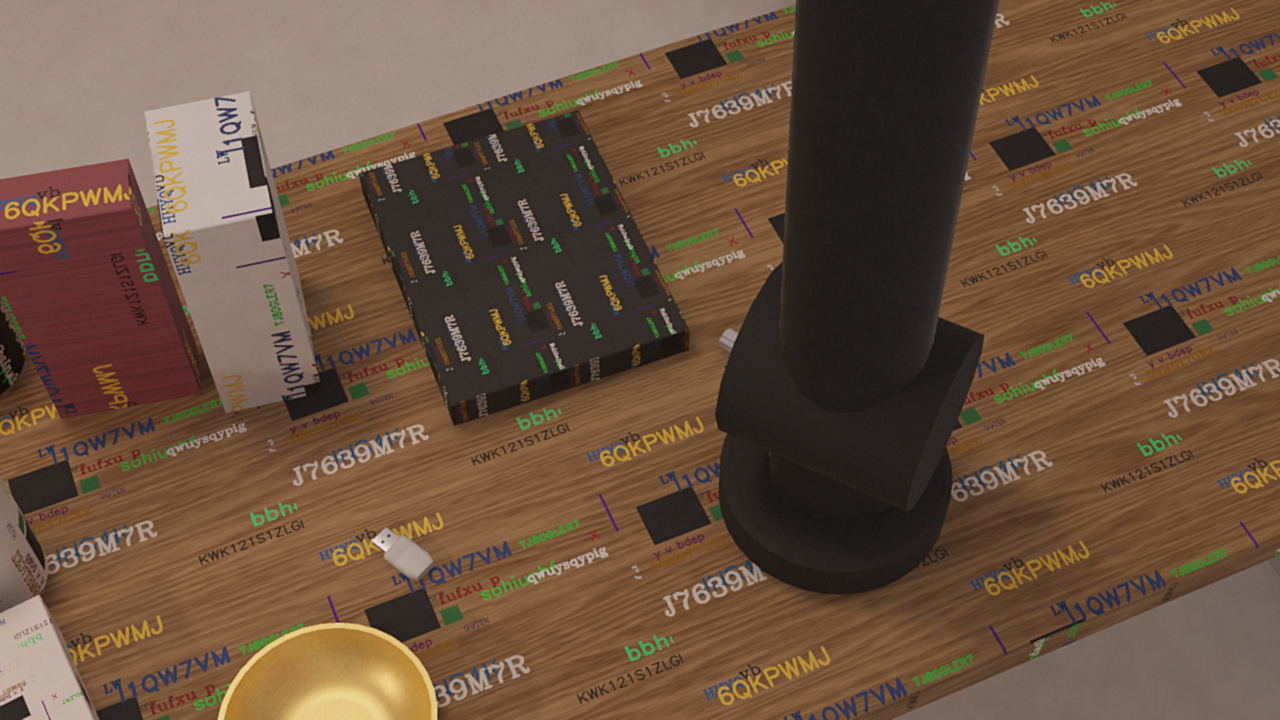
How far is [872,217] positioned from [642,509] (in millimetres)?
341

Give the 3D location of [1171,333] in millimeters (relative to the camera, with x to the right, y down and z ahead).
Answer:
(341, -17, 1122)

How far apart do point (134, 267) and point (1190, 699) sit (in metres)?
1.209

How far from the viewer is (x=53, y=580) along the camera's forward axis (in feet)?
3.358

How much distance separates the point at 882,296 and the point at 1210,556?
343 mm

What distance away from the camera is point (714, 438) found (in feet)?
3.537

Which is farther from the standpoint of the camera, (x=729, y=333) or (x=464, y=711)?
(x=729, y=333)

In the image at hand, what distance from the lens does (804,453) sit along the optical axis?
0.931 metres

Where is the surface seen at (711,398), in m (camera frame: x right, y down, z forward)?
(0.045, 0.024, 1.095)

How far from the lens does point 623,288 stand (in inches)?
43.96

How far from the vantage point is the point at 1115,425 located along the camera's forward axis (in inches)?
42.59

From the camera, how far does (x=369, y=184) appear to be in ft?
3.834

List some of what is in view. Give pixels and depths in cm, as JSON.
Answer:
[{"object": "plug", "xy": [403, 554], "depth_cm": 102.4}]

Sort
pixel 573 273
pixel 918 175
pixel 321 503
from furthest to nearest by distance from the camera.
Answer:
pixel 573 273
pixel 321 503
pixel 918 175

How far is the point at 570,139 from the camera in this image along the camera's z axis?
1191 mm

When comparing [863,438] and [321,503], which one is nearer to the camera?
[863,438]

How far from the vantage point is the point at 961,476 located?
1061 millimetres

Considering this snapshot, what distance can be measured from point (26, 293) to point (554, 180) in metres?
0.351
